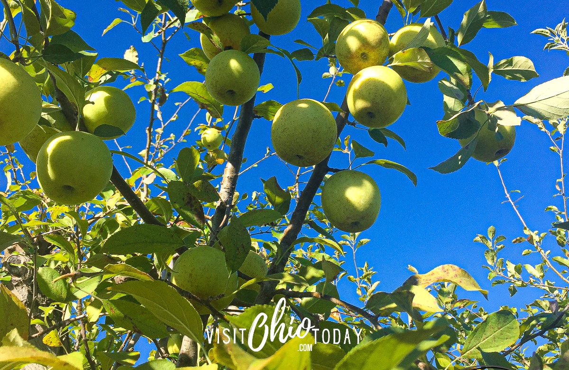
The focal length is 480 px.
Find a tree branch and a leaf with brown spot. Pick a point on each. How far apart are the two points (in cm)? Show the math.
Tree branch: at (235, 154), depth ~ 63.1 cm
Leaf with brown spot: at (447, 277), depth ~ 43.4 cm
Offset across the image ~ 24.7 cm
Depth offset = 63.1 - 43.4 = 19.7 cm
Total distance = sqrt(offset across the image**2 + depth offset**2) = sqrt(24.7**2 + 19.7**2) = 31.6 cm
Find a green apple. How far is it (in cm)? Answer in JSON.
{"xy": [74, 167], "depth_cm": 46.2}
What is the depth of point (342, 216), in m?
0.61
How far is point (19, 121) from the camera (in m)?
0.42
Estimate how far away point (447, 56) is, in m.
0.51
